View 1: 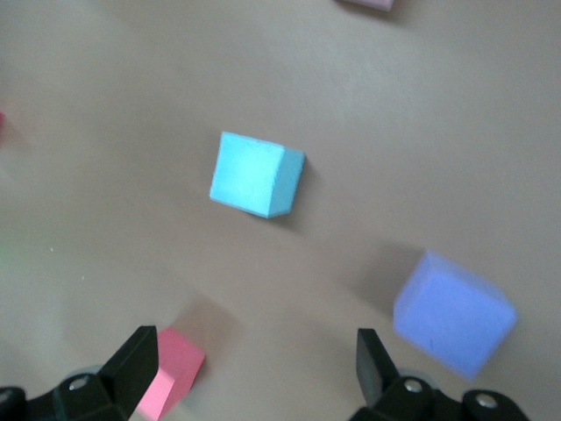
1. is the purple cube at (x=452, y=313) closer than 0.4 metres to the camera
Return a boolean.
true
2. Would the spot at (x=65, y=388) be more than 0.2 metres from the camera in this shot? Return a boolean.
false
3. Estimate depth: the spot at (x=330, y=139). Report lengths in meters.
0.326
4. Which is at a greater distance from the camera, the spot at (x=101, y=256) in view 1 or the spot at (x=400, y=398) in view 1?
spot at (x=101, y=256) in view 1
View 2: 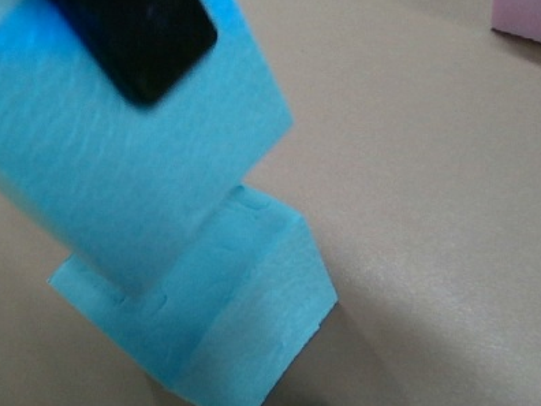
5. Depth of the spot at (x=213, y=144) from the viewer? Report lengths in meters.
0.119
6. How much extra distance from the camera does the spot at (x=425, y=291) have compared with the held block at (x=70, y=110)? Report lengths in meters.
0.100
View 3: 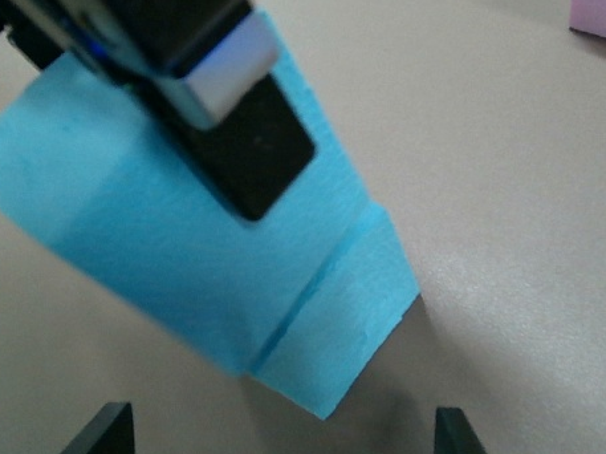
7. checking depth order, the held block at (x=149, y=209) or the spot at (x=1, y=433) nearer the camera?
held block at (x=149, y=209)
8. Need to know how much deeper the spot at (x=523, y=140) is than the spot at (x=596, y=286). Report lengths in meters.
0.041
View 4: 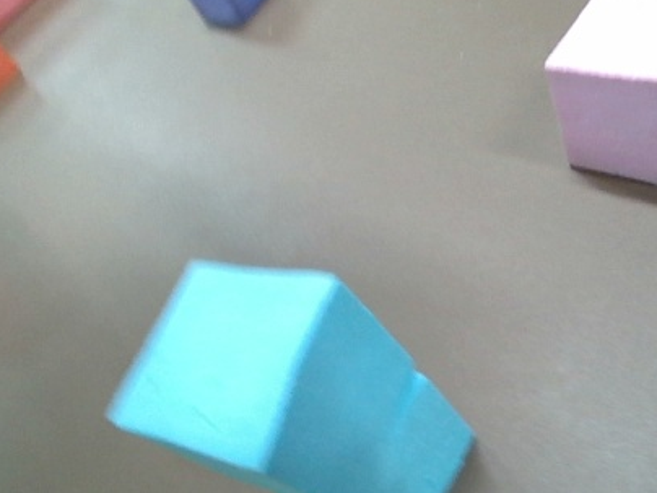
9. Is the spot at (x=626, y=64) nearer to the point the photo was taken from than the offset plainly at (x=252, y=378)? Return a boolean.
false
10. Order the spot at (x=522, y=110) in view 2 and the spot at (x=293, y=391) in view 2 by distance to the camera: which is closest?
spot at (x=293, y=391) in view 2
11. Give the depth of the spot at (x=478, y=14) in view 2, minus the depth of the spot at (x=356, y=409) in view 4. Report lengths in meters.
0.075
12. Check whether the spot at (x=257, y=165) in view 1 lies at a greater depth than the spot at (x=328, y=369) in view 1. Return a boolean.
false
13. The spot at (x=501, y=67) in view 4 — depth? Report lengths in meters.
0.390
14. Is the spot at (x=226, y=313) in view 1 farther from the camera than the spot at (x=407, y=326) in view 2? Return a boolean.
true
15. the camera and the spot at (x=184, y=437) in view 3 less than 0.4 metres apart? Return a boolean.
true
